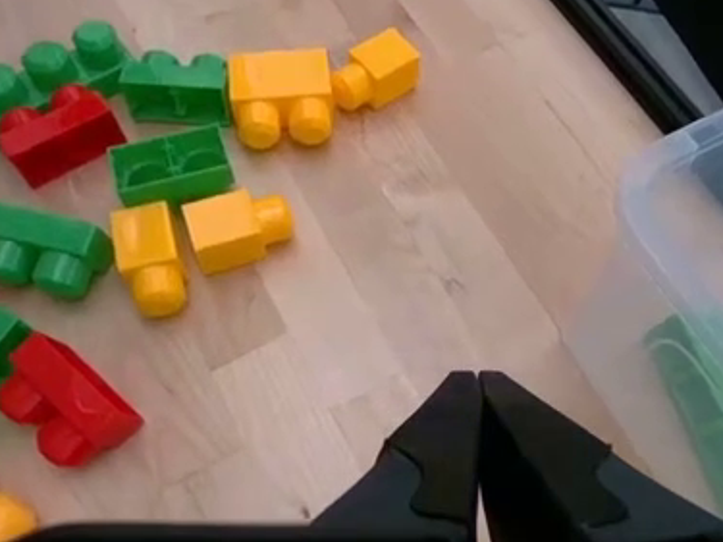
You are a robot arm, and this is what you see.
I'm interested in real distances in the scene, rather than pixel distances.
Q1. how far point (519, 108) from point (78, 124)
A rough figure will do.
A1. ~0.29 metres.

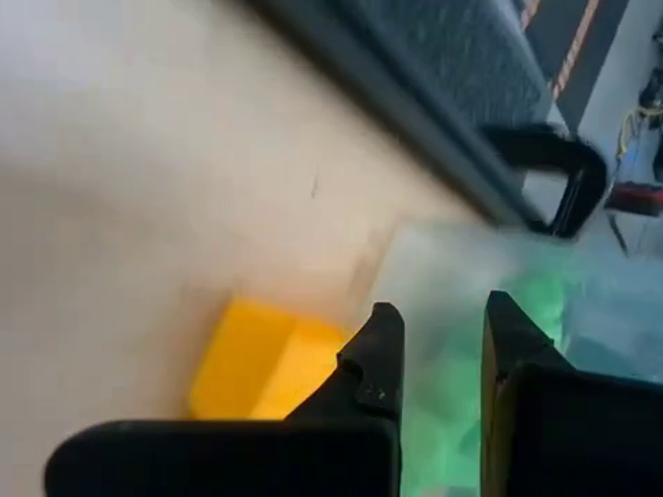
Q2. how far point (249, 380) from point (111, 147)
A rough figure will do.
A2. ~0.07 metres.

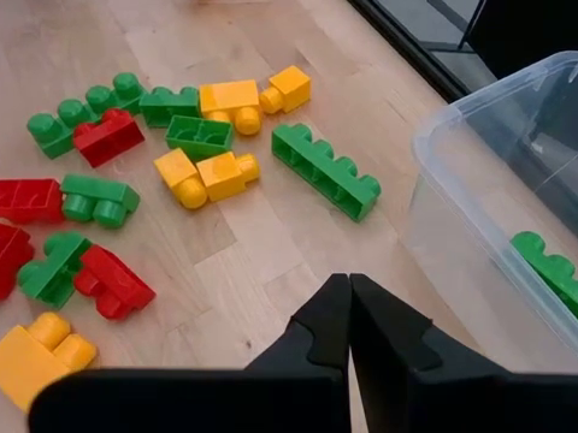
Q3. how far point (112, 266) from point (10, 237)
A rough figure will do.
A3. ~0.10 metres.

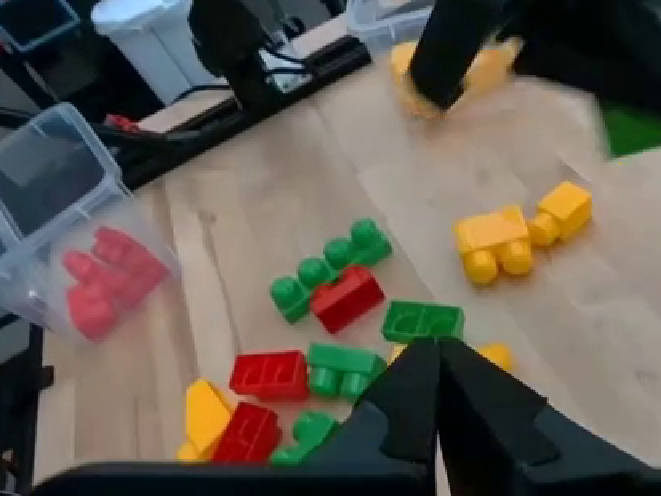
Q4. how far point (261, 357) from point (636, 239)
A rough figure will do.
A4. ~0.34 metres.

